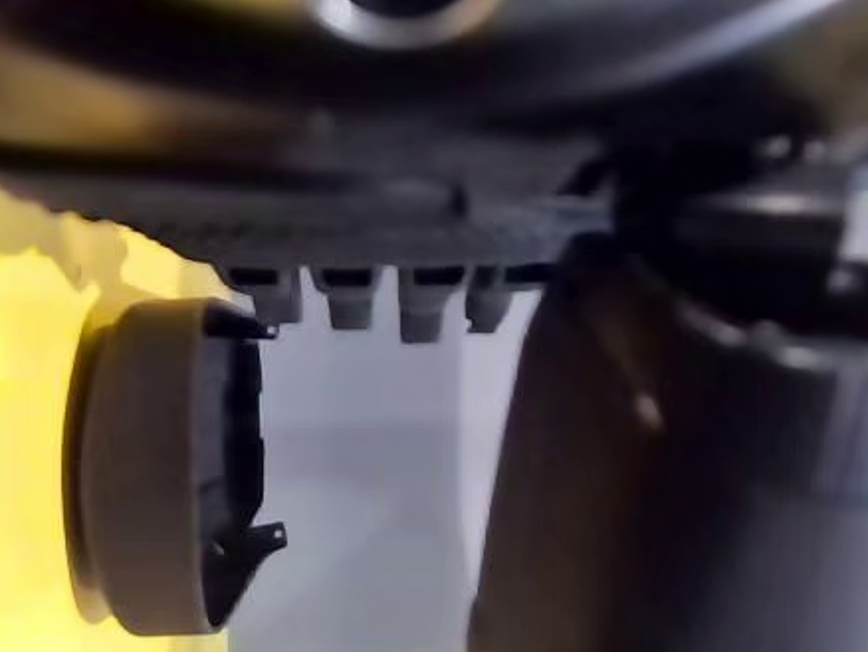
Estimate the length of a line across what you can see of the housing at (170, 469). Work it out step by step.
Physical size ≈ 12.3 cm
Opposite edges: (156, 299), (184, 635)
Apparent size = √((184 - 156)² + (635 - 299)²) = 337 px
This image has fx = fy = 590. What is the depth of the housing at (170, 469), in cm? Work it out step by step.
Depth = focal length × physical size / apparent size = 590 × 12.3 / 337 = 21.5 cm
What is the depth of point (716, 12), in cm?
4.3
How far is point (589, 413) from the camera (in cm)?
5.4
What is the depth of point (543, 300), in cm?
6.2
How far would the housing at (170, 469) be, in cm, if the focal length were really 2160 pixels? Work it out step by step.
Depth = focal length × physical size / apparent size = 2160 × 12.3 / 337 = 78.8 cm
